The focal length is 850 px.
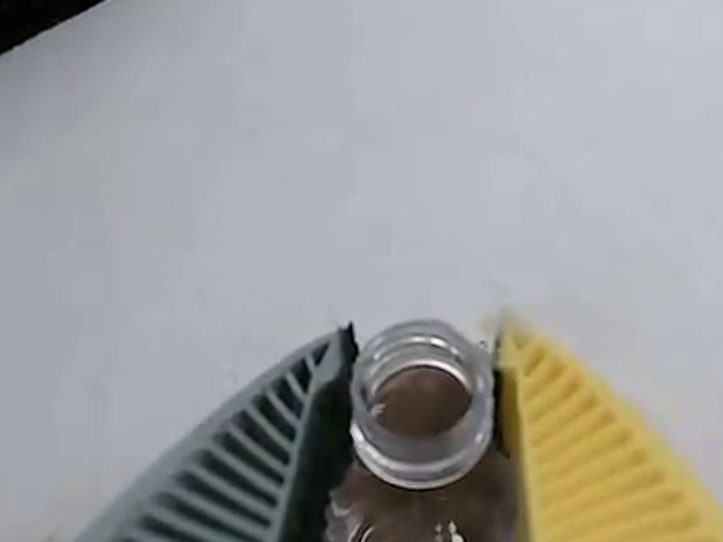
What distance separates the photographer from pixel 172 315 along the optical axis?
26.3 cm

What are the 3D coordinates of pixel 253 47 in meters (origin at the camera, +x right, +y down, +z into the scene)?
(-0.040, -0.082, 0.314)

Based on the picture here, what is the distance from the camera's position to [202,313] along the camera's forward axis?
0.262 metres

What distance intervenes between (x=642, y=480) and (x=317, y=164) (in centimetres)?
20.4

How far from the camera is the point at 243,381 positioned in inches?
9.78

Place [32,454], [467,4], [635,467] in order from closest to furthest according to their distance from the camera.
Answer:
[635,467] → [32,454] → [467,4]

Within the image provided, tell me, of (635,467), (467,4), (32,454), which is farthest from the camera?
(467,4)

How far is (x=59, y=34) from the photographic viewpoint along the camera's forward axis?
1.079 ft

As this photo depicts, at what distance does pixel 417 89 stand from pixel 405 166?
3.4 cm

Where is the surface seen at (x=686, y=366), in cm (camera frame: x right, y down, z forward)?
(9.0, 2.7, 23.2)

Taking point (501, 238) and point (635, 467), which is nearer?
point (635, 467)

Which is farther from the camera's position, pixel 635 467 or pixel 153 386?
pixel 153 386

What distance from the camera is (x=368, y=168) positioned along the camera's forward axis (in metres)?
0.280

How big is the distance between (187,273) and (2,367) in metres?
0.058

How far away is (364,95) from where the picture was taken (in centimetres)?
29.7

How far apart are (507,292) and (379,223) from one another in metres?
0.047

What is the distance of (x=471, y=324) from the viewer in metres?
0.247

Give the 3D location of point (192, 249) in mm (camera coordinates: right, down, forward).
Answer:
(-53, -7, 274)

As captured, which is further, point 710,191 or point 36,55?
point 36,55

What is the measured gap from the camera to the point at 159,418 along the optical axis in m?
0.246

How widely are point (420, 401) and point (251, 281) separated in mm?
139

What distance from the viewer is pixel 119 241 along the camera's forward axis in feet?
0.914

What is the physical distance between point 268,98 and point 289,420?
0.205m
